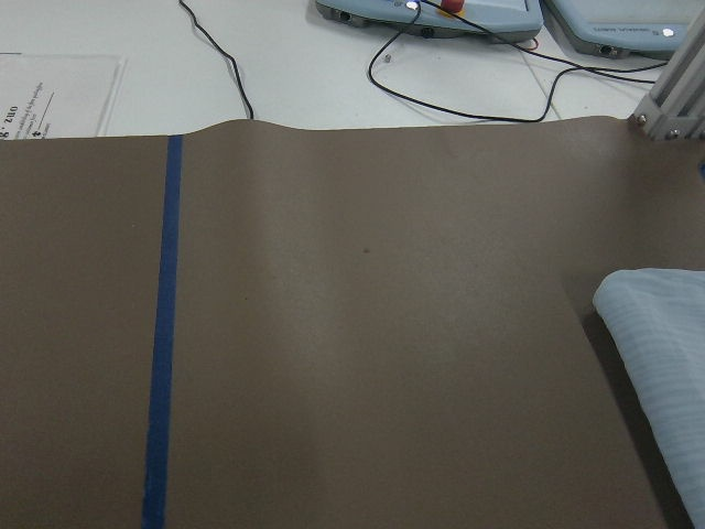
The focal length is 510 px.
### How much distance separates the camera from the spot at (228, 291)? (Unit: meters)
Around 0.297 m.

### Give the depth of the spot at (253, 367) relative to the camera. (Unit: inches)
Around 10.7 in.

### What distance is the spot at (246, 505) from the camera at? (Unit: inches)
Around 9.1 in.

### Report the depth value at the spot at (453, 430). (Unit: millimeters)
Around 261 mm.

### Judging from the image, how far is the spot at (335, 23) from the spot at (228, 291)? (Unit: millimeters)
Around 499 mm.

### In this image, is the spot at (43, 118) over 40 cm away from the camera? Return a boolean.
True

